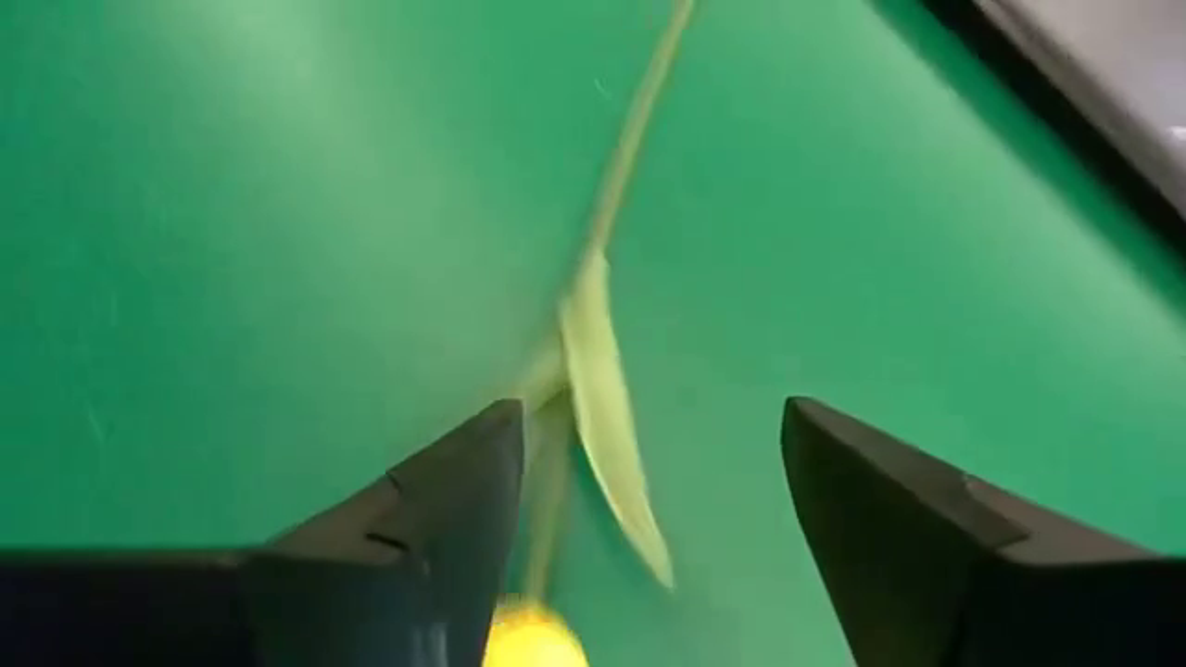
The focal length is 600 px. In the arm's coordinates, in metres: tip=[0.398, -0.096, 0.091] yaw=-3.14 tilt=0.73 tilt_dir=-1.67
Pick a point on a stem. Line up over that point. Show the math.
Stem: at (640, 484)
Going straight down, the gripper lands at: (595, 488)
Offset right in the picture ≈ 0.015 m
Offset up in the picture ≈ 0.001 m
Picture right, in the arm's axes = (cos(yaw), sin(yaw)) = (cos(-3.14), sin(-3.14)) = (-1.000, -0.002)
Picture up, in the arm's axes = (-sin(yaw), cos(yaw)) = (0.002, -1.000)
Move = offset right · picture right + offset up · picture up = 0.015 · (-1.000, -0.002) + 0.001 · (0.002, -1.000) = (-0.015, -0.001) m
Goal = tip + move = (0.398, -0.096) + (-0.015, -0.001) = (0.383, -0.097) m
Distance to move = √((-0.015)² + (-0.001)²) = 0.015 m
Lined up already (within 0.02 m)? 0.015 < 0.02, so yes
